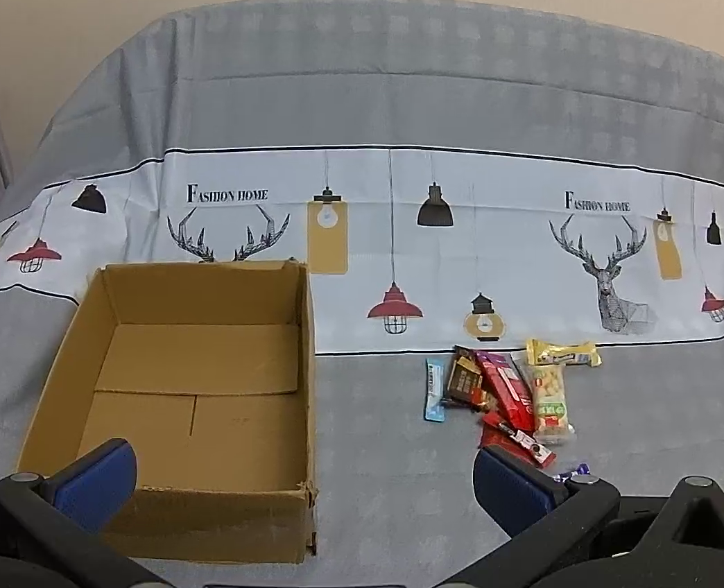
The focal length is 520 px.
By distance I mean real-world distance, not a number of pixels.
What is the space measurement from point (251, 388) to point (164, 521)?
229 millimetres

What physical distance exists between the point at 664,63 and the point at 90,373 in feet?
3.545

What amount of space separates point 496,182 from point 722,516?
30.84 inches

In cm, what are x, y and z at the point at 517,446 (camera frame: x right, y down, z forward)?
(19.3, 18.2, 59.6)

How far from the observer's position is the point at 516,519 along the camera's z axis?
4.06 inches

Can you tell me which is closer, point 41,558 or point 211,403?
point 41,558

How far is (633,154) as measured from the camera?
2.710 ft

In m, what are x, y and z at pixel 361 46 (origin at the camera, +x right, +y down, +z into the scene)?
(0.007, -0.403, 0.778)

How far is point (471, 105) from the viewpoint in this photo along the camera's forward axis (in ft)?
2.615

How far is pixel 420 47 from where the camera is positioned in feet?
2.566

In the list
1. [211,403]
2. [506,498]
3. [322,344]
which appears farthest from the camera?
[322,344]

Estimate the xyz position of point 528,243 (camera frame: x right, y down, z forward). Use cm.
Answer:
(26.9, -8.2, 80.8)

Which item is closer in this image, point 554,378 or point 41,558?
point 41,558

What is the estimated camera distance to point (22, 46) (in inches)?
34.43

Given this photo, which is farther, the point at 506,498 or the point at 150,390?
the point at 150,390

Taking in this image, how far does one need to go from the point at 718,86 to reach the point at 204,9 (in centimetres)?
98.7

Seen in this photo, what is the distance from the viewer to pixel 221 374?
2.072 ft

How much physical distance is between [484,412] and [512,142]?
44.2 centimetres

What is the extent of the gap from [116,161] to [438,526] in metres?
0.737

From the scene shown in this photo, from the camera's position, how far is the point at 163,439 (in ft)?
1.800

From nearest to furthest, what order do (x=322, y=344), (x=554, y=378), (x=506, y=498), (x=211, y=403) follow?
1. (x=506, y=498)
2. (x=211, y=403)
3. (x=554, y=378)
4. (x=322, y=344)

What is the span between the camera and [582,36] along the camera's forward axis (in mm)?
781

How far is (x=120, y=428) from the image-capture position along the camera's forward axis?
55.2 centimetres
